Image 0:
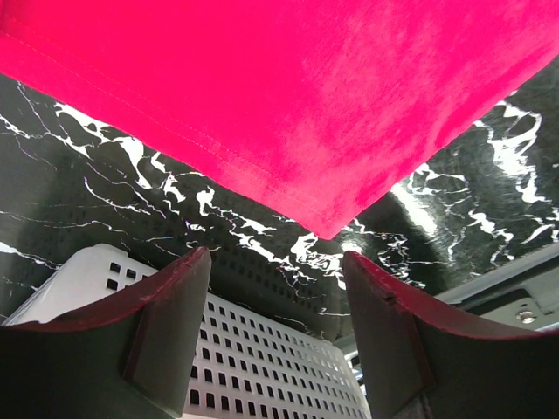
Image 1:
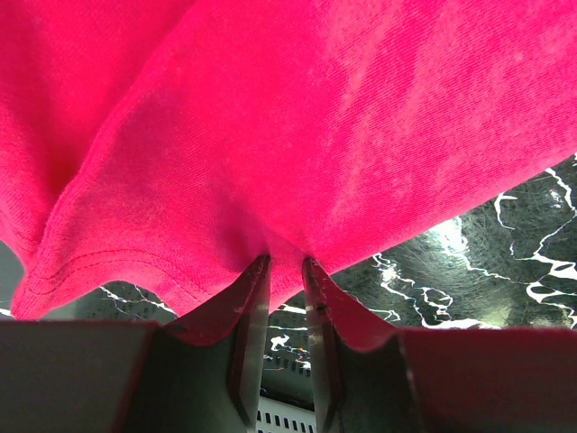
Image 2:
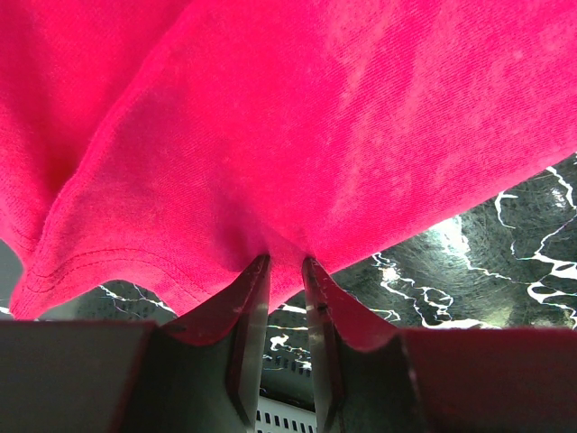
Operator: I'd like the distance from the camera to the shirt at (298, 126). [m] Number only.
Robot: 0.097
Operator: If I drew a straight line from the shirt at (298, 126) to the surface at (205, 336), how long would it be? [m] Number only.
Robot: 0.060
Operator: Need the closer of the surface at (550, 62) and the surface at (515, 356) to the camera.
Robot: surface at (515, 356)
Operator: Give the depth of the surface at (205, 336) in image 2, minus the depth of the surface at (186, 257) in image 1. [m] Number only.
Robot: -0.072
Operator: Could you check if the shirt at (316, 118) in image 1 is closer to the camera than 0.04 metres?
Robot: no
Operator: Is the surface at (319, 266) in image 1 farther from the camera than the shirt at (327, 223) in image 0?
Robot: no
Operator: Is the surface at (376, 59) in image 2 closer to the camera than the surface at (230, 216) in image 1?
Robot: yes
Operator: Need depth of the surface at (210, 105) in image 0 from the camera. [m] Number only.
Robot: 0.158
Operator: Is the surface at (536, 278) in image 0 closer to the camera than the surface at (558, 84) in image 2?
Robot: no
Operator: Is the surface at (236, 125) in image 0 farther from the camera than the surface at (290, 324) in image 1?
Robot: no
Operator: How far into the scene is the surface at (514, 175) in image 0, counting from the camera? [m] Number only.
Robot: 0.211
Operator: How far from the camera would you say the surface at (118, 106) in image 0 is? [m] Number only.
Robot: 0.153
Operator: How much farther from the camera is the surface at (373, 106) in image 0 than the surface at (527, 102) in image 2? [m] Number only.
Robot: 0.077
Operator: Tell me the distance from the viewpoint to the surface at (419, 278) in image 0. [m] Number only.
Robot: 0.287
